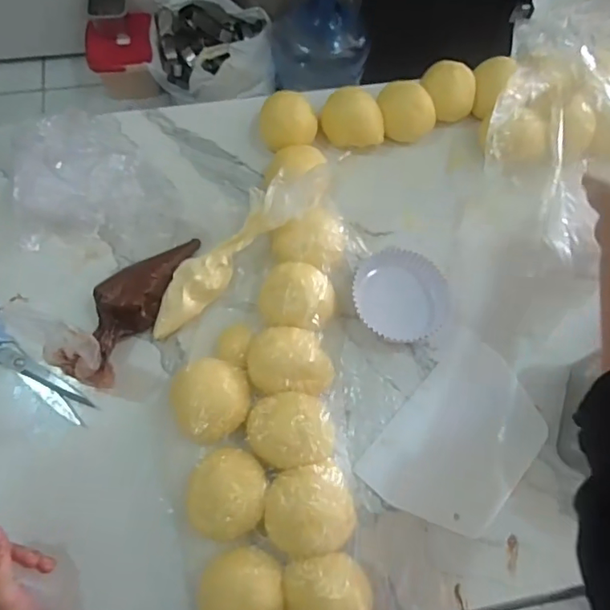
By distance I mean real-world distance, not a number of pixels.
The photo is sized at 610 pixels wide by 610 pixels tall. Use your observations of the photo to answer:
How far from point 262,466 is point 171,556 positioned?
120mm

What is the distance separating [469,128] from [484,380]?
0.32 meters

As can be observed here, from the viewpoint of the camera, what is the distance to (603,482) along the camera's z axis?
29.8 cm

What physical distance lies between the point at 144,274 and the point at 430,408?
0.32 m

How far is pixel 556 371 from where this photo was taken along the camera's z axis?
0.55 metres

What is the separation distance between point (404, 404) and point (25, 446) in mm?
374

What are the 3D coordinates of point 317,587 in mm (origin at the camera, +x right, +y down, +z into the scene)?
(11, 236, 438)

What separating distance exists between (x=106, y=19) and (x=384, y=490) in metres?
1.50

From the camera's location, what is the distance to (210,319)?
1.751ft

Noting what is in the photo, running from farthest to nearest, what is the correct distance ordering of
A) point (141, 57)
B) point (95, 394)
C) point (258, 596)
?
point (141, 57) > point (95, 394) > point (258, 596)

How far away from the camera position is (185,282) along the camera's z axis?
1.730 ft

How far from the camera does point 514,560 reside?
48.1 cm

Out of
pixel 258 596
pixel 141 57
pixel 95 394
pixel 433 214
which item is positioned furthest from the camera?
pixel 141 57

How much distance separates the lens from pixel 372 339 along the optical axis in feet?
1.79

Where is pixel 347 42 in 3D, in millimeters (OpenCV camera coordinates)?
(109, -679, 1294)

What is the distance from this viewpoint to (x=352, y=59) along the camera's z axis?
1344mm

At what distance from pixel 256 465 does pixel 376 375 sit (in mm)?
153

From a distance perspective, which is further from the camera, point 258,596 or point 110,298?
point 110,298

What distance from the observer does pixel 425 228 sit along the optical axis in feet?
1.94

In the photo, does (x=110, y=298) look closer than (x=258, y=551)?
No

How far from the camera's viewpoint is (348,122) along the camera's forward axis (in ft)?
1.98

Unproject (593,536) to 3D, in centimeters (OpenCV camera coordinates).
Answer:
(16.0, 12.8, 28.9)
